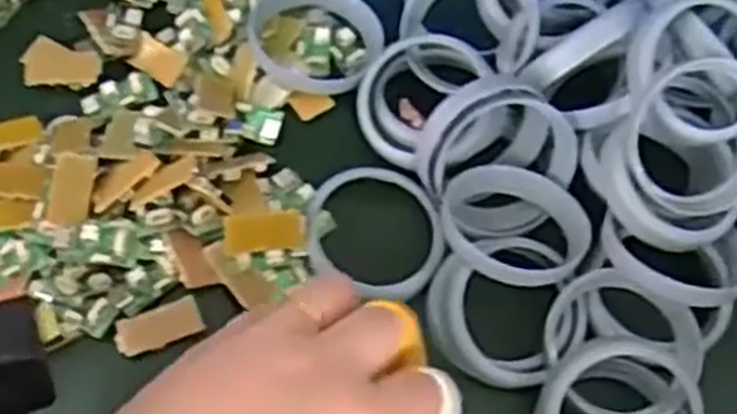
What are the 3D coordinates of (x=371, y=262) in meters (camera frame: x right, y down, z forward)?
(0.001, 0.023, 0.379)

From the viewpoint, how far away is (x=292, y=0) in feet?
1.405

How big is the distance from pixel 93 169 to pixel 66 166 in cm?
1.1

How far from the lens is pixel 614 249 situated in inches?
14.31

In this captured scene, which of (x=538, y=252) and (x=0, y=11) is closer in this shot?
(x=538, y=252)

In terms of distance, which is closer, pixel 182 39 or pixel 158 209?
pixel 158 209

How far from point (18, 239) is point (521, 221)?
0.686 feet

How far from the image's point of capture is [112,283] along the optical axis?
359 mm

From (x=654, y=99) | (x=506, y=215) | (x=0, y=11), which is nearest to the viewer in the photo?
(x=654, y=99)

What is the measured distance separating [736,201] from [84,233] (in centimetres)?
25.6

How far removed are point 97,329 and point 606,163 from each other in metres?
0.209

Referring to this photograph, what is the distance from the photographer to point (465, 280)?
1.171ft

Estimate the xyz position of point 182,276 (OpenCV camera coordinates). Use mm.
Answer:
(-73, 27, 358)

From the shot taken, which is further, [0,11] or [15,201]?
[0,11]

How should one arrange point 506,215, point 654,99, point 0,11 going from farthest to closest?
point 0,11
point 506,215
point 654,99

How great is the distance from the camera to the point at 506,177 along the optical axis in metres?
0.392

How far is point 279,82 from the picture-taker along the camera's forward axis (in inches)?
16.10

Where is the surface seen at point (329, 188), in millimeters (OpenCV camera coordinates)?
(-16, -8, 386)

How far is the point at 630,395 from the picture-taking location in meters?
0.358

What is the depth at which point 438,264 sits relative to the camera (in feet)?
1.232

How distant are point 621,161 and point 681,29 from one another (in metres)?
0.061

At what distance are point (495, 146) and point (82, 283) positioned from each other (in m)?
0.183

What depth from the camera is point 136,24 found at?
1.416 ft
